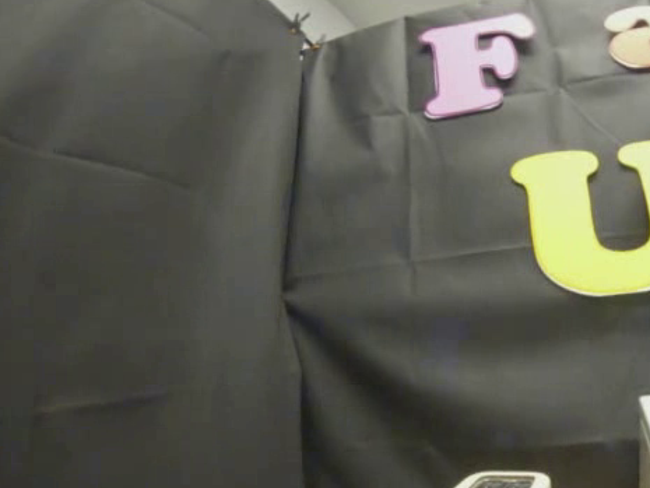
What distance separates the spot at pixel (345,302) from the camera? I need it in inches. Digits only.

35.3

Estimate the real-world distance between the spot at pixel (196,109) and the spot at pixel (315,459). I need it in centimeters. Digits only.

86.7

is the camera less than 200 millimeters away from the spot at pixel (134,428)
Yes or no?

No

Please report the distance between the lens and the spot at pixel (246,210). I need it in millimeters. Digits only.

942

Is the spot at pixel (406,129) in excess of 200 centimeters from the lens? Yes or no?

No

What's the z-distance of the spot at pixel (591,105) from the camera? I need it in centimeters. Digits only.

78.4

